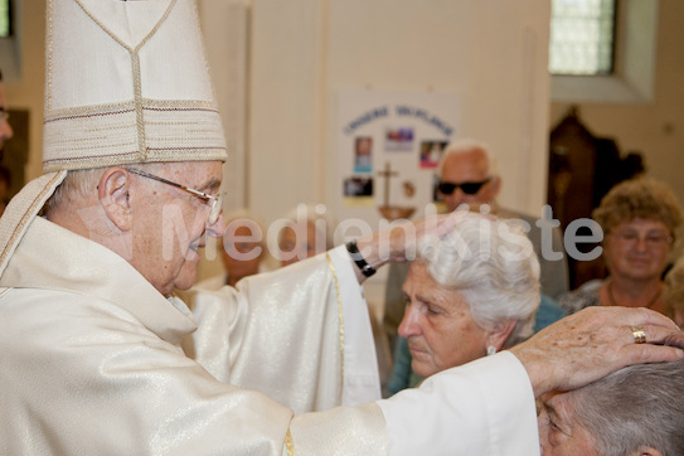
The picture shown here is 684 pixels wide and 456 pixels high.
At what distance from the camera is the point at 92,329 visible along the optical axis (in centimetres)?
167

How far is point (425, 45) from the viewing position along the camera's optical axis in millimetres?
5894

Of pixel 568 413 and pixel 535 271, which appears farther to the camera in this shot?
pixel 535 271

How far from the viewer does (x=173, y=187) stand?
1.86 meters

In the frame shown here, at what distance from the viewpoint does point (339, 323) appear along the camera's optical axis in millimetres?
2587

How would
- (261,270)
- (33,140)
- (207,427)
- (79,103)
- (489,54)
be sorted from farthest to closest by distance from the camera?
(33,140), (489,54), (261,270), (79,103), (207,427)

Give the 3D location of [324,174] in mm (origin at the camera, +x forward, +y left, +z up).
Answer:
(5855, 127, 386)

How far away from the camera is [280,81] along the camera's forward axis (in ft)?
19.0

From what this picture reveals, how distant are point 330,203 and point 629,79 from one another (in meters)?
7.31

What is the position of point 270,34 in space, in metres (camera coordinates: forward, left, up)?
(5.77, 0.51, 1.37)

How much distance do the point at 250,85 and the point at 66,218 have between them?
4142 mm

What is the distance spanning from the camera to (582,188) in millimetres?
10197

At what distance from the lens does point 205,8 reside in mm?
5863

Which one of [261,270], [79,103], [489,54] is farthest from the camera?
[489,54]

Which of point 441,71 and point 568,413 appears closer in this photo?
point 568,413

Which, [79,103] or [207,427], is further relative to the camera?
[79,103]

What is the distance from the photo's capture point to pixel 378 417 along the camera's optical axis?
1590 mm

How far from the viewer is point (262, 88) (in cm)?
578

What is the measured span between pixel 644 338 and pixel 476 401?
351mm

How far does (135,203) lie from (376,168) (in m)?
4.16

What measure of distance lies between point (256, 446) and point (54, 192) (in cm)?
78

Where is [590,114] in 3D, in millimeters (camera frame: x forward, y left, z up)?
(11287, -3447, 1583)

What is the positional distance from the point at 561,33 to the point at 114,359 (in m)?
10.9
